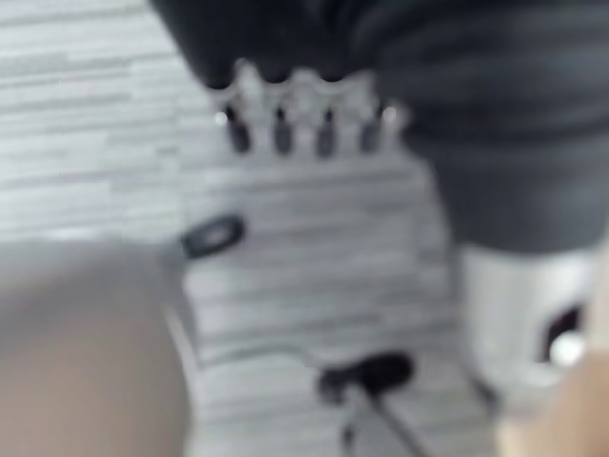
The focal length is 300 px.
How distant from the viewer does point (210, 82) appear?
0.11 meters

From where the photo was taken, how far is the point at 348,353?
0.57 m

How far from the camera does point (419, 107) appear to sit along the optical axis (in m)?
0.11

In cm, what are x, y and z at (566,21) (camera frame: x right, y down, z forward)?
(7.0, -6.2, 8.0)

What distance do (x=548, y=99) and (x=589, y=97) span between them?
0.038 feet

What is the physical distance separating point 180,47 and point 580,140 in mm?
133

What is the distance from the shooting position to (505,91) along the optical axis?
96 millimetres

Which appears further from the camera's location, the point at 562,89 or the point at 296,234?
the point at 296,234

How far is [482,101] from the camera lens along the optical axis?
0.10 meters

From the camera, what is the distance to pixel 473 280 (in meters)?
0.15

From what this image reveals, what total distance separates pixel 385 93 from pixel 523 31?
44mm

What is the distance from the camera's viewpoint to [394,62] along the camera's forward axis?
0.10 metres

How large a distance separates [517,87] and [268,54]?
0.08m

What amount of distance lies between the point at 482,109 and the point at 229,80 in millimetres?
90

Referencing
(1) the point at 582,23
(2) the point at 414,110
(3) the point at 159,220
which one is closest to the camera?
(1) the point at 582,23

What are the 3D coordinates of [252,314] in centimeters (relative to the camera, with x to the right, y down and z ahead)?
(-11.1, 13.2, 56.4)

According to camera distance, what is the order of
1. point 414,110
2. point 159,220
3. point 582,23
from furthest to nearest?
point 159,220
point 414,110
point 582,23

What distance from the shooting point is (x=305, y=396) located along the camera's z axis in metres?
0.57

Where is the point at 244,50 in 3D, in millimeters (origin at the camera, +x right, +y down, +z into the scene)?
(-20, -59, 91)

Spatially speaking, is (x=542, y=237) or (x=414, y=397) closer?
(x=542, y=237)

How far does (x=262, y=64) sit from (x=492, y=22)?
69 mm

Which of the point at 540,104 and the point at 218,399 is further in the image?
the point at 218,399

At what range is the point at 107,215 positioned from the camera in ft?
1.71
